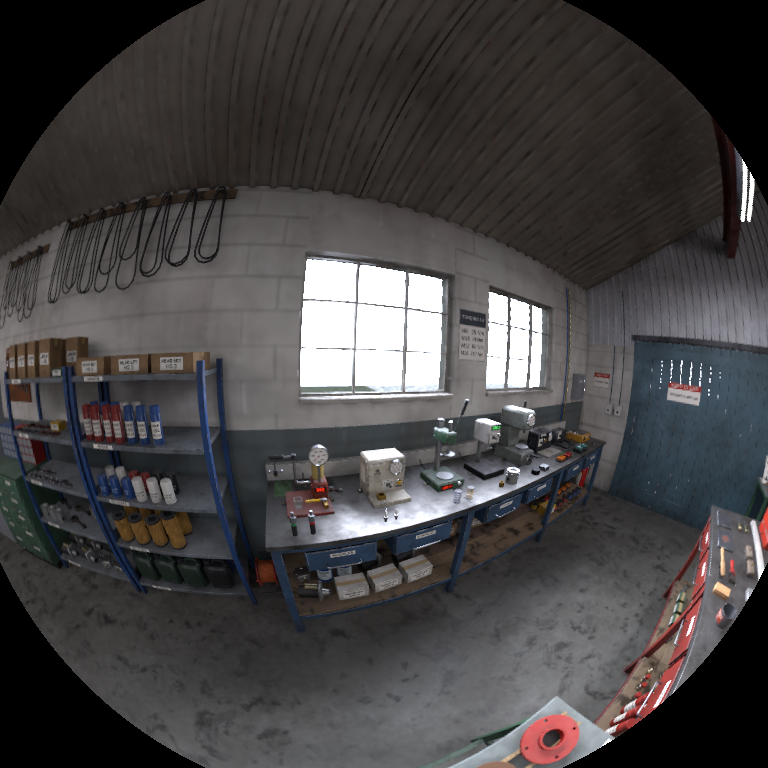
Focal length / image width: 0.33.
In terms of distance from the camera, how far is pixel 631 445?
2212 mm

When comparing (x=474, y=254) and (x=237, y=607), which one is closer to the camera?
(x=237, y=607)

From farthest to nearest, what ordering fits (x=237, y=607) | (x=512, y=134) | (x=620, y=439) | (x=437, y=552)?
(x=620, y=439)
(x=437, y=552)
(x=237, y=607)
(x=512, y=134)

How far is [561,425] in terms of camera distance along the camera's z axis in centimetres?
277.7

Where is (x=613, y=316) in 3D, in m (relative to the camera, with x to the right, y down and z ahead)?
(3.255, -0.957, 2.493)

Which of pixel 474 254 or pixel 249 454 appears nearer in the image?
pixel 249 454

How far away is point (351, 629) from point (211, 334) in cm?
213.5

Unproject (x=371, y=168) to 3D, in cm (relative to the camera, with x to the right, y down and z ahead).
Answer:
(-8.4, -145.1, 128.8)

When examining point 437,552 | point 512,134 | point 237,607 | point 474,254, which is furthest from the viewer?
point 474,254

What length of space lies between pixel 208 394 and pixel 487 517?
6.543 feet

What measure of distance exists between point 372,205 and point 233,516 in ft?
8.353

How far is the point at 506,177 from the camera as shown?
1.309m

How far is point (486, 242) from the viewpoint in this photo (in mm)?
2026

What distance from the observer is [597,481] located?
269.9 cm

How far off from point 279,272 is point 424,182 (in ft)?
4.032

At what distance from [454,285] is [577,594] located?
9.266 feet

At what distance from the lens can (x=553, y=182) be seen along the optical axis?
4.146ft

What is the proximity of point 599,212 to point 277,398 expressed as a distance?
323.7cm

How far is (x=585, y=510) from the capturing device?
7.334 ft

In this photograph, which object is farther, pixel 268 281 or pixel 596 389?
pixel 596 389

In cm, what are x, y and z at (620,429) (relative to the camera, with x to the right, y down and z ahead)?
(331.4, 63.8, 244.7)

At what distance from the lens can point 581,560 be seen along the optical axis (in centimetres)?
147.6

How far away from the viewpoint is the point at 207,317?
130.3 centimetres
